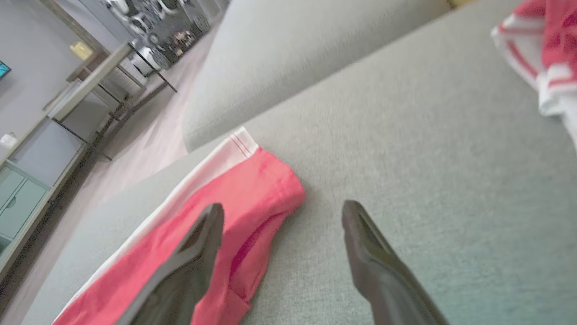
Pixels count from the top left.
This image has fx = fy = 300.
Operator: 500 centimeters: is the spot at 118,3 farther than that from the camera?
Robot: no
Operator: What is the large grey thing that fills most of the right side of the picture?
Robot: It looks like a grey fabric sofa.
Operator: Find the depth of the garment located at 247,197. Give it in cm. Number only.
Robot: 22.8
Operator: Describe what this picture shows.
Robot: A two-fingered gripper is reaching toward a pinkish-red and white piece of cloth on a grey sofa, with another cloth at the upper right and a room with a pale floor and furniture in the background.
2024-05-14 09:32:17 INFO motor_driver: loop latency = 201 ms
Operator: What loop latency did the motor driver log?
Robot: The motor driver logged a loop latency of 201 ms.
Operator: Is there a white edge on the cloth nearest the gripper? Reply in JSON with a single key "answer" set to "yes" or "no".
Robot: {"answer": "yes"}
